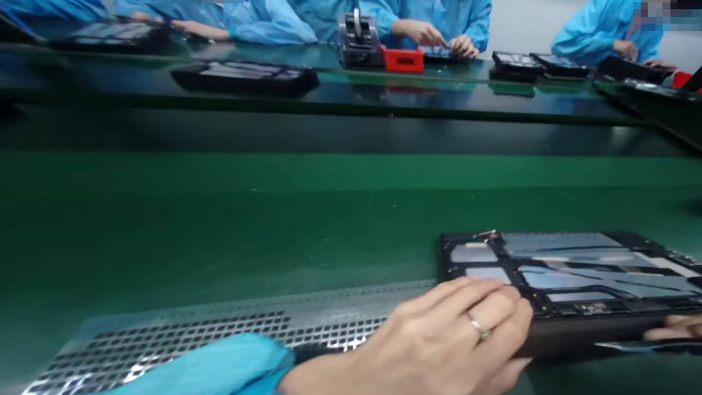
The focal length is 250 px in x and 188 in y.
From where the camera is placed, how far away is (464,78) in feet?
2.603

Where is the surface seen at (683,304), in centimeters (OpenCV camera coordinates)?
(20.8, 9.6, 8.6)

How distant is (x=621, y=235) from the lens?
0.189 metres

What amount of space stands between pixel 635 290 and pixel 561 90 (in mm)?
984

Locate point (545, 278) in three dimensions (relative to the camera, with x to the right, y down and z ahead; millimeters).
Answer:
(140, 83, 146)

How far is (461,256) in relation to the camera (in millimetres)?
203

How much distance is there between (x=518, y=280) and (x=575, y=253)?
0.090 meters

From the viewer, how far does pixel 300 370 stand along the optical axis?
0.472ft

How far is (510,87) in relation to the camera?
742 mm

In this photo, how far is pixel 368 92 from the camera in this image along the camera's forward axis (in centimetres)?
93.1

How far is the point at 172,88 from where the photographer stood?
78.9cm

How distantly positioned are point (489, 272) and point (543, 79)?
101.6cm

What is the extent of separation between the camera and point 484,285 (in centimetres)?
13.1

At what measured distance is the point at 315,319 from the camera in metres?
0.246

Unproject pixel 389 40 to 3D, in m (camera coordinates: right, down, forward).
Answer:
(0.150, -0.794, 0.990)

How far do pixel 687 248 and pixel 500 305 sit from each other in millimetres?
375
